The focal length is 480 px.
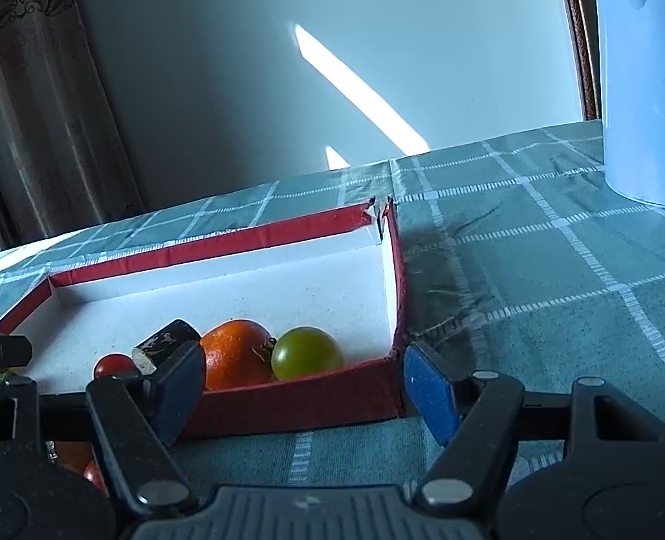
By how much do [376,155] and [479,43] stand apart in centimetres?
35.3

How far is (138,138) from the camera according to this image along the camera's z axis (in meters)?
1.268

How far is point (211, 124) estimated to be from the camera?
118.7cm

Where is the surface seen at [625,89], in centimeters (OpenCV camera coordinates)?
(23.7, -13.9, 31.6)

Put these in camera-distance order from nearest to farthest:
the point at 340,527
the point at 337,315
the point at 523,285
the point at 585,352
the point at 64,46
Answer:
the point at 340,527
the point at 585,352
the point at 523,285
the point at 337,315
the point at 64,46

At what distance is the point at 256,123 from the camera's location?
115.1cm

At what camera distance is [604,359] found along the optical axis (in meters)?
0.204

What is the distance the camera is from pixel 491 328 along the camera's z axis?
24.9 cm

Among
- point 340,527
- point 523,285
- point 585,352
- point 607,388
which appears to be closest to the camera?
point 340,527

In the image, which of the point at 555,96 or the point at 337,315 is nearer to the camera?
the point at 337,315

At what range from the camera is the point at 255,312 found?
0.326 metres

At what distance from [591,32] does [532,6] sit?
14.9cm

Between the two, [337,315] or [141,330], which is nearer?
[337,315]

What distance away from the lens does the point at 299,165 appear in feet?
3.852

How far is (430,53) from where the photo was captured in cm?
93.5

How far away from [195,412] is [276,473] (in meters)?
0.047

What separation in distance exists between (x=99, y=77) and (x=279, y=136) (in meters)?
0.588

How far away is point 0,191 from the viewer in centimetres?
94.3

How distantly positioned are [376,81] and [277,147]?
304 mm

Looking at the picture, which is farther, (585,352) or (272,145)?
(272,145)

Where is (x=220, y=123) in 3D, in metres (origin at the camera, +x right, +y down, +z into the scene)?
(-0.286, -0.375, 1.178)

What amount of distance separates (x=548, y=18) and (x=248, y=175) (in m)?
0.825

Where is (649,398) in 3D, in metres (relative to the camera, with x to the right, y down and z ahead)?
(0.138, 0.058, 0.173)
